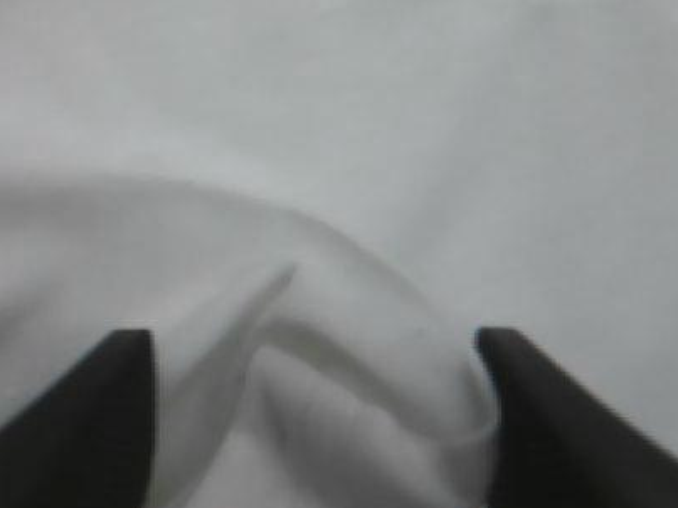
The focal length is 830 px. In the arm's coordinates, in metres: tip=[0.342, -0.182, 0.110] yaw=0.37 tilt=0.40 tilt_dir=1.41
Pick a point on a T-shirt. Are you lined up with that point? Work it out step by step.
T-shirt: pixel (303, 93)
Where the gripper would land: (282, 336)
Gap right in the picture ≈ 0.006 m
Gap up in the picture ≈ 0.045 m
Picture right, in the arm's axes = (cos(yaw), sin(yaw)) = (cos(0.37), sin(0.37)) = (0.932, 0.362)
Picture up, in the arm's axes = (-sin(yaw), cos(yaw)) = (-0.362, 0.932)
Move = gap right × picture right + gap up × picture up = 0.006 × (0.932, 0.362) + 0.045 × (-0.362, 0.932) = (-0.011, 0.044) m
Goal = tip + move = (0.342, -0.182) + (-0.011, 0.044) = (0.331, -0.138) m
Length of the move = √((-0.011)² + 0.044²) = 0.045 m
Lined up (within 0.02 m)? 0.045 ≥ 0.02, so no
